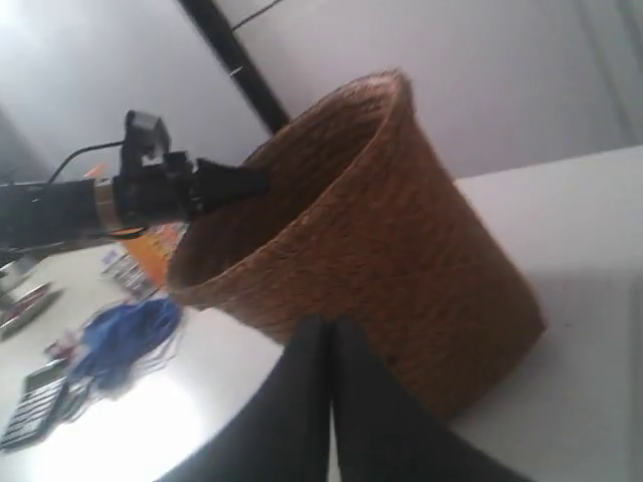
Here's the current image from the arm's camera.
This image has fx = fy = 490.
What depth does the camera see the basket located at (402,231) at?
30.1 cm
Pick the farther one: the spot at pixel (483,267) or the spot at pixel (97,399).
the spot at pixel (97,399)
How much distance separates the camera from the spot at pixel (452,209)?
33.0 cm
Need to know the nearer one: the spot at pixel (46,209) or the spot at pixel (385,218).
the spot at pixel (385,218)
what is distance of the spot at pixel (395,143) to the camera
29.3 cm
I'd like to know the distance between the spot at pixel (483,267) and the spot at pixel (395,143).
11.7 cm
camera to the spot at pixel (25,313) distance pls
120.7 cm
